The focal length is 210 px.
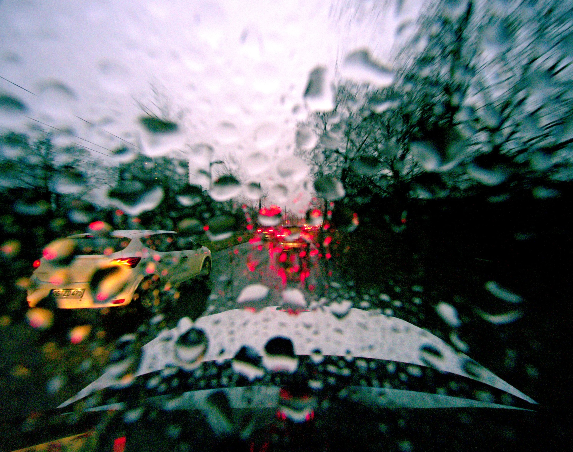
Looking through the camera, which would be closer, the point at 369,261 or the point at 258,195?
the point at 369,261

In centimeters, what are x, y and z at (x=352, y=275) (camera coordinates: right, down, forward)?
(187, 153, 651)

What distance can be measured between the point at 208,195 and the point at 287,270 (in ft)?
111

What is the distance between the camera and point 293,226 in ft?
35.1

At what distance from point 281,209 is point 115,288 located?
26.4 feet

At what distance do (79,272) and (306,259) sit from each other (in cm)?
847

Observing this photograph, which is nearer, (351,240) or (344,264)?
(344,264)

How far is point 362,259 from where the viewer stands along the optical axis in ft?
25.2

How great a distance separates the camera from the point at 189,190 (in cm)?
3016

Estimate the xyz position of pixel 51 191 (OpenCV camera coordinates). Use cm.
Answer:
(-2881, -402, 2583)

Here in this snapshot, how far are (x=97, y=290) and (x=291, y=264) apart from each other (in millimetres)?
8061

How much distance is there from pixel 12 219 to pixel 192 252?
31.0m

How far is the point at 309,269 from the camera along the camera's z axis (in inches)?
408

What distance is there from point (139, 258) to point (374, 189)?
64.3ft

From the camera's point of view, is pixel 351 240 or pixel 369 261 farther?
pixel 351 240

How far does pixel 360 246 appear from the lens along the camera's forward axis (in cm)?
1024

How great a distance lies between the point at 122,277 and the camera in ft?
10.8

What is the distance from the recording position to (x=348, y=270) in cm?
682

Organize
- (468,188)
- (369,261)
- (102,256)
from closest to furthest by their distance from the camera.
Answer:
(102,256) < (369,261) < (468,188)

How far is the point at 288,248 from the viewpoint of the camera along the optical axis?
34.7ft

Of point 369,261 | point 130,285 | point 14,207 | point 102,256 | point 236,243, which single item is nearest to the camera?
point 102,256

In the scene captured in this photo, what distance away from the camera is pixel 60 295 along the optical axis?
2.80m

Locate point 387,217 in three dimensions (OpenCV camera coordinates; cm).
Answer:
(615, -49, 1359)
